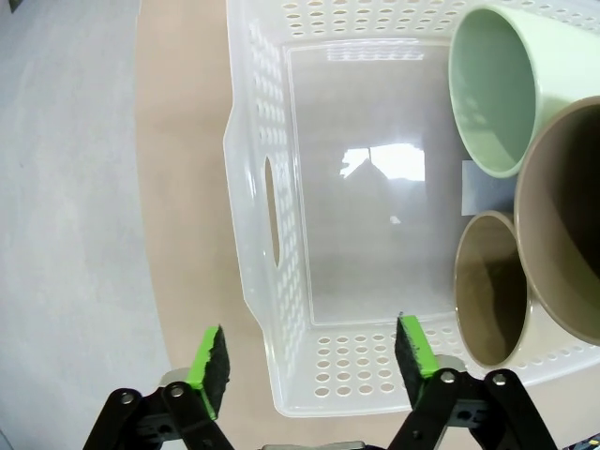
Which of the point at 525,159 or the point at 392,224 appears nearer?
the point at 525,159

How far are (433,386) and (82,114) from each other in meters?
1.398

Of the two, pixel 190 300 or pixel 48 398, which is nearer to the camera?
pixel 190 300

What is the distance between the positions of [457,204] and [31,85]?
1652 millimetres

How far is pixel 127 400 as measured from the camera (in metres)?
0.088

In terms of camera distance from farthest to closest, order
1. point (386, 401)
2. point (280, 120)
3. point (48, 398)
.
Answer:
point (48, 398) → point (280, 120) → point (386, 401)

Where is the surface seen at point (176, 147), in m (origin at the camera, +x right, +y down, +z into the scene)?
(-0.081, -0.054, 0.209)

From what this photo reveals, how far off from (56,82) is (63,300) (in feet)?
3.122

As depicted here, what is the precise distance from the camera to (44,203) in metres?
1.165

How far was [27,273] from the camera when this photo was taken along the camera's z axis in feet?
4.130

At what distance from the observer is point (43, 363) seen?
1398 mm

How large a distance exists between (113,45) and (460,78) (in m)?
1.292

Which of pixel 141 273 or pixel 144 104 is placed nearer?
pixel 144 104

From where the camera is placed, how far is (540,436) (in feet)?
0.213

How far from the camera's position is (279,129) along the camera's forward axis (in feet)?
0.617

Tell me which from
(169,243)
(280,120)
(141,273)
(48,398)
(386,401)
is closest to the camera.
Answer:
(386,401)

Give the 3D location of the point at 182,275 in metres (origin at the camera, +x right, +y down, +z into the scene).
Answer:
(-0.083, 0.032, 0.230)

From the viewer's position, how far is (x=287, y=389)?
0.167 meters

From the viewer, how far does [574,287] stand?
0.108 meters

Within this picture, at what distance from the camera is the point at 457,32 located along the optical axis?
0.146 metres

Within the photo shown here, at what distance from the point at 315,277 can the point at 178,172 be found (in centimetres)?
11.4

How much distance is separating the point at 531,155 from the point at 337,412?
5.81 inches

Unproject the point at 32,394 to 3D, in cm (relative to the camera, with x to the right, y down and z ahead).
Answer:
(-172.4, 106.0, 150.4)
